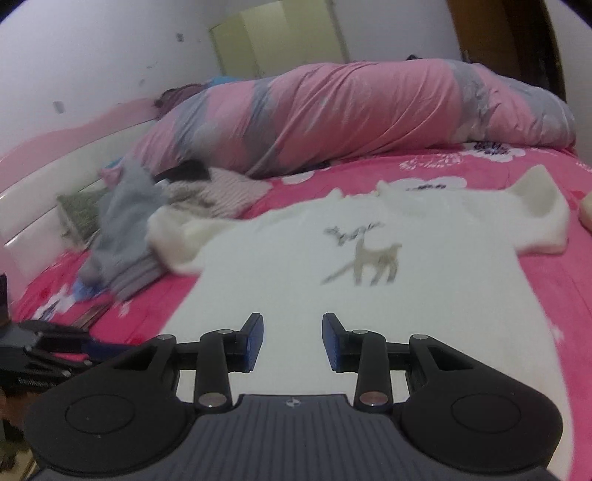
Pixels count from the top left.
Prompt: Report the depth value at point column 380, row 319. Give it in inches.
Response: 10.5

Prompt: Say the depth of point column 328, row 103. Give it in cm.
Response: 67.4

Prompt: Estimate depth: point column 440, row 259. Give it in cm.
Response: 31.3

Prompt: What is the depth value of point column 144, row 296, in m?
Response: 0.455

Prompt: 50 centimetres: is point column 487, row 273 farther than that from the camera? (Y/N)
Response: N.

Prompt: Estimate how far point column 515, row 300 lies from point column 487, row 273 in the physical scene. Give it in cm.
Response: 5.3

